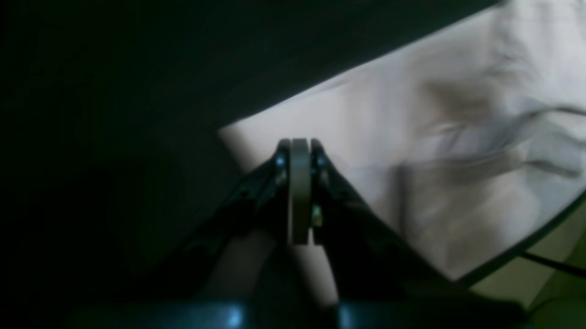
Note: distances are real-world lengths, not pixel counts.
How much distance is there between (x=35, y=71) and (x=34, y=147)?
4.8 cm

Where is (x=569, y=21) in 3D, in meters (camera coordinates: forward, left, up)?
(0.227, -0.256, 0.138)

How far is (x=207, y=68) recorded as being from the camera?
167 mm

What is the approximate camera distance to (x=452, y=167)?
203mm

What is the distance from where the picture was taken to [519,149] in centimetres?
21.6

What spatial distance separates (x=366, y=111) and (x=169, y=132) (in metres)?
0.14

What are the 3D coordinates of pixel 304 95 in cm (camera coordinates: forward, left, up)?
(18.0, -0.5, 5.2)

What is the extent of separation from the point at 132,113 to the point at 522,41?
0.32 metres

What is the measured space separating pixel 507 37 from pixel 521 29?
0.059 ft

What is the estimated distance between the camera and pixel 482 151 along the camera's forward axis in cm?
20.7

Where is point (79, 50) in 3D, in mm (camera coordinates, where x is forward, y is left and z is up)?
(155, 138, 74)

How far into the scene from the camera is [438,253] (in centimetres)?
20.3

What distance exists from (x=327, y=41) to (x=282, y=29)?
0.03m

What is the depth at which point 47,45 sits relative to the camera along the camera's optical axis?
5.98 inches

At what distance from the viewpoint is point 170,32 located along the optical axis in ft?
0.54

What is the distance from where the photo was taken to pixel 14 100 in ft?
0.49

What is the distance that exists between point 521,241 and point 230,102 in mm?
272

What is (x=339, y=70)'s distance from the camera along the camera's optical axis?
7.20 inches
